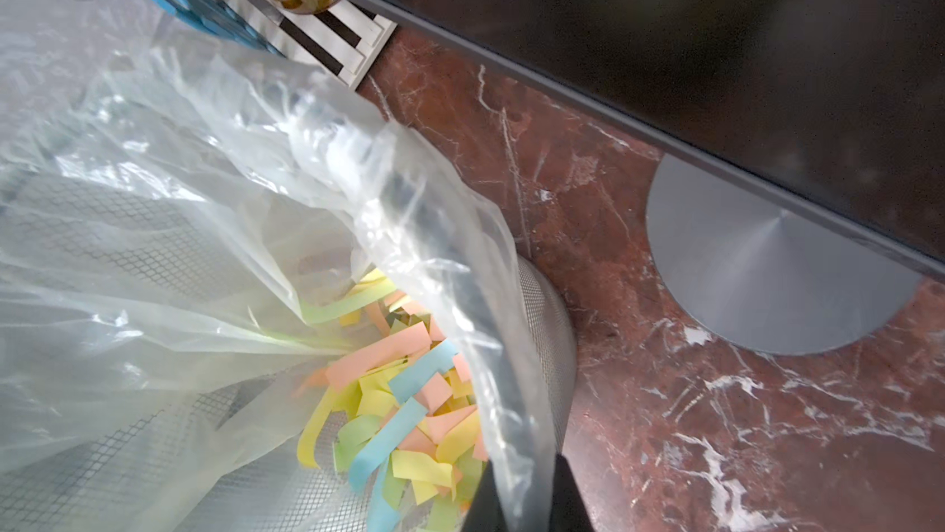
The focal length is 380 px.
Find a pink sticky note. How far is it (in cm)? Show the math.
Position in the image: (408, 340)
Endpoints: (328, 380), (427, 330)
Size in the image = sqrt((427 - 328)^2 + (380 - 330)^2) = 111 px
True size ≈ 8.2 cm
Distance = focal length * true size / size in the image = 380 * 8.2 / 111 = 28.1 cm
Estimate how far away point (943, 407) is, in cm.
27.5
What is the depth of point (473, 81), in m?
0.377
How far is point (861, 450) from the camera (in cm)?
28.5
